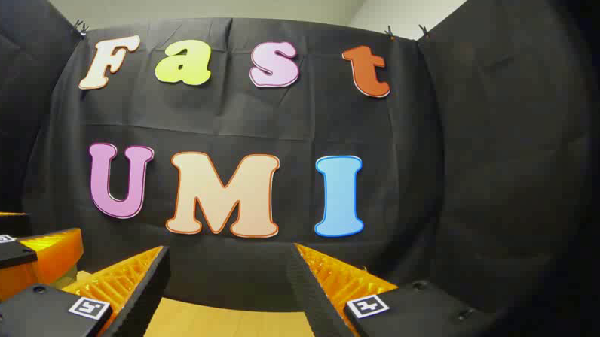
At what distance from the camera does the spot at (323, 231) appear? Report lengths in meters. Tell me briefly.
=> From where the picture was taken, the spot at (323, 231) is about 0.783m away.
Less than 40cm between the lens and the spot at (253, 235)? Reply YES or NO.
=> NO.
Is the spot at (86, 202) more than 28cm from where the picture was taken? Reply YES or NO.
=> YES.
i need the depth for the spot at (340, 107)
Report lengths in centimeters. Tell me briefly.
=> Measured from the camera, the spot at (340, 107) is 91.0cm away.
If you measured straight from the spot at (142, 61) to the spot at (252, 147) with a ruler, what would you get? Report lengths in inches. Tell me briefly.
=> A string stretched from the spot at (142, 61) to the spot at (252, 147) would measure 27.3in.
